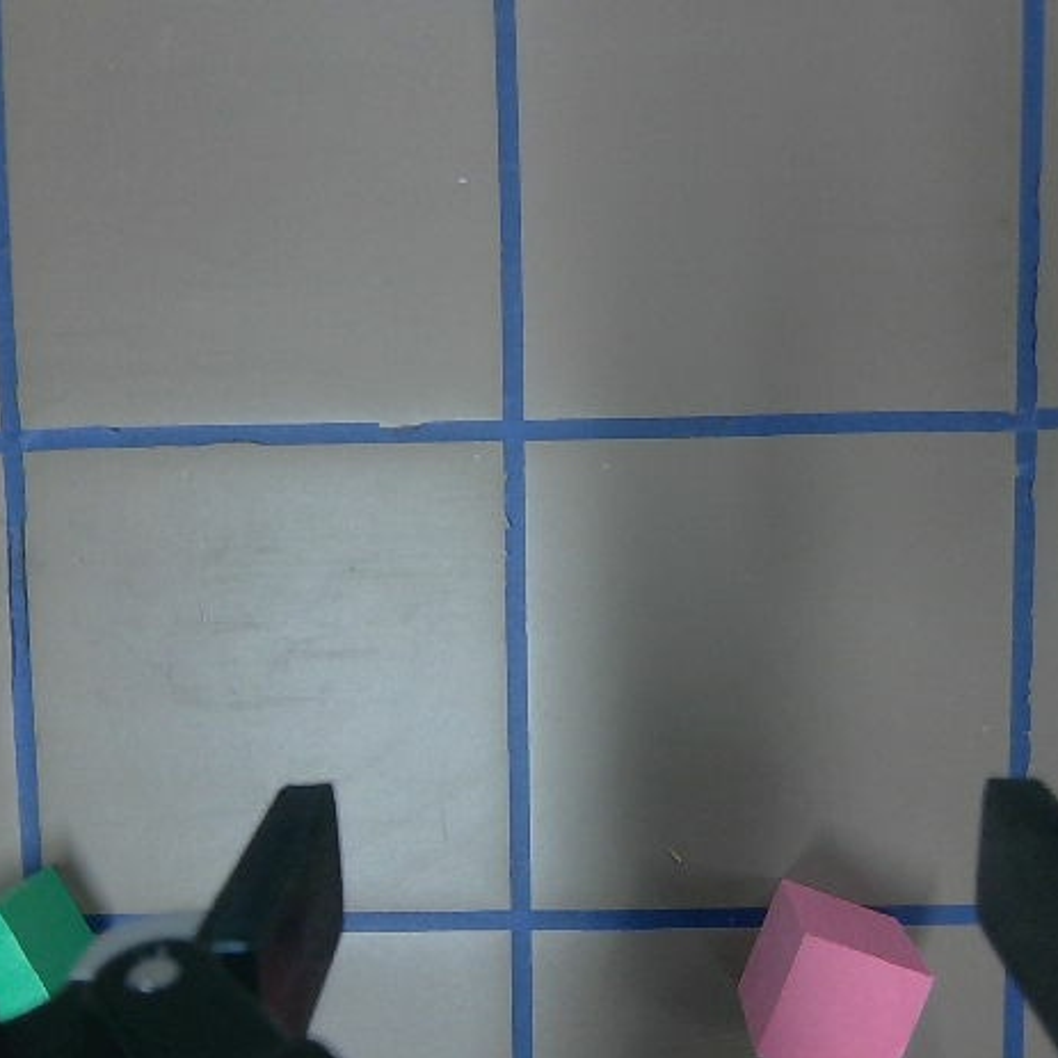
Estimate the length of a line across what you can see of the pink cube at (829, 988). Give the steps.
True size ≈ 7.8 cm
Endpoints: (750, 960), (918, 1020)
Apparent size = √((918 - 750)² + (1020 - 960)²) = 178 px
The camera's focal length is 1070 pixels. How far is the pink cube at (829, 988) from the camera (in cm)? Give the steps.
Distance = focal length × true size / apparent size = 1070 × 7.8 / 178 = 46.9 cm
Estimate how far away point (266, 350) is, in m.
0.502
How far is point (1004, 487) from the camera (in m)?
0.502
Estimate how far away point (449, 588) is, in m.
0.510
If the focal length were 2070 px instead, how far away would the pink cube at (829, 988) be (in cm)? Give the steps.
Distance = focal length × true size / apparent size = 2070 × 7.8 / 178 = 90.7 cm
